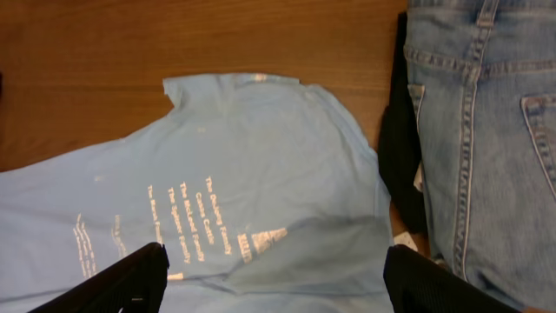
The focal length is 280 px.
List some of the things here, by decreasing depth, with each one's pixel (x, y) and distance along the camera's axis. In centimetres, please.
1. light blue t-shirt: [261, 192]; 38.9 cm
2. black cloth: [399, 149]; 32.4 cm
3. blue denim jeans: [482, 75]; 25.9 cm

